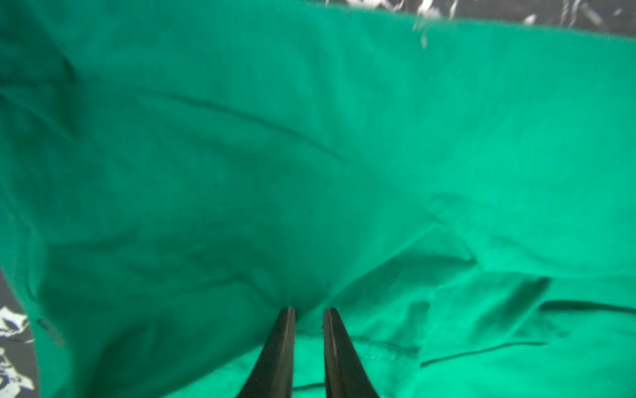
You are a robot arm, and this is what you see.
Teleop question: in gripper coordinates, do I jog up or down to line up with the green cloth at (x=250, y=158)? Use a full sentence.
To aim directly at the green cloth at (x=250, y=158), the end effector must shift, in its own frame, up.
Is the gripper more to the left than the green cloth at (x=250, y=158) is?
no
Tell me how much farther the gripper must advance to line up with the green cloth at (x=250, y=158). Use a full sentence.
For the fingertips to be even with the green cloth at (x=250, y=158), the arm must advance 3.0 cm.
